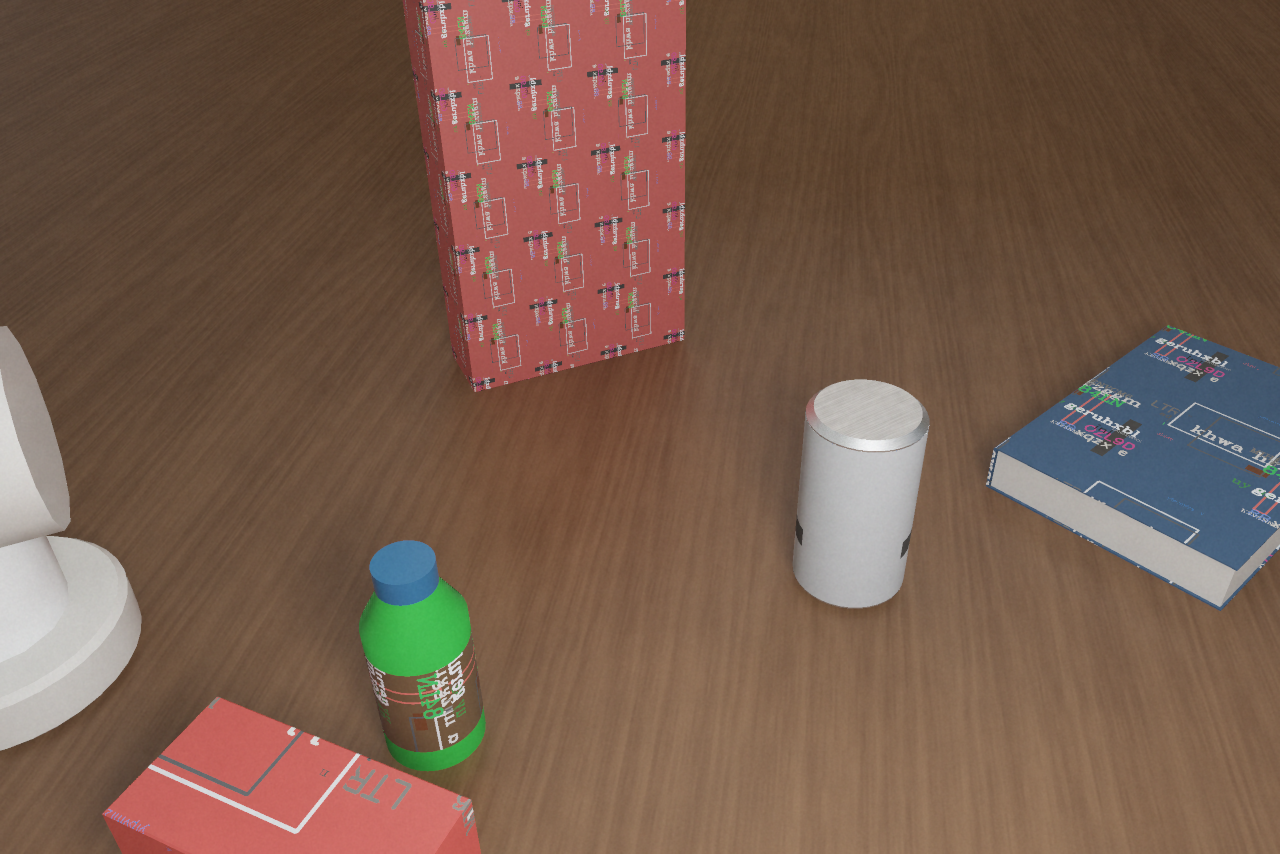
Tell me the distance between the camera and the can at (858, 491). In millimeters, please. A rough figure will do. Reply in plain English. The depth is 571 mm.
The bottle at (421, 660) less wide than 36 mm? no
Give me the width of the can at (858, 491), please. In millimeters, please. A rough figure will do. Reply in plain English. Approximately 63 mm.
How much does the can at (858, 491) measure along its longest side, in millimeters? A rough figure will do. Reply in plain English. Around 132 mm, longest side.
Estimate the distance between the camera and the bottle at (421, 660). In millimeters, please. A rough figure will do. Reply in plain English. 495 mm or so.
